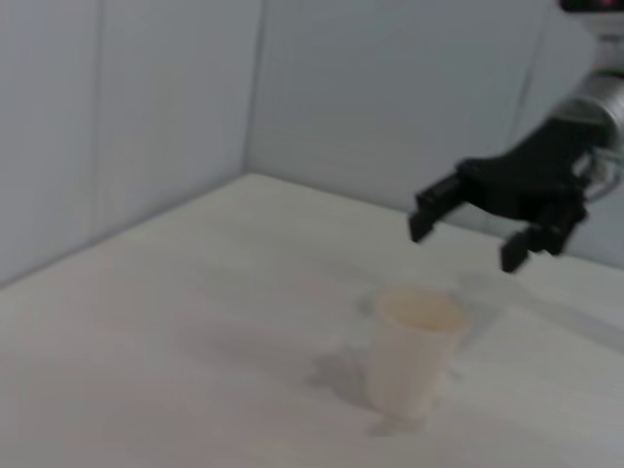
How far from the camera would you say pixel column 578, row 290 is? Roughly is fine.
~75 cm

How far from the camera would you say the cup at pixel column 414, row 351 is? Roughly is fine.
~42 cm

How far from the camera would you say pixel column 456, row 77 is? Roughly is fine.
~82 cm

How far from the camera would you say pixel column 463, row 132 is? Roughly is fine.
~84 cm

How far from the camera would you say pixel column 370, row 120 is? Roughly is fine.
~88 cm

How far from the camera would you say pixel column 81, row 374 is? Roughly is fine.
~43 cm

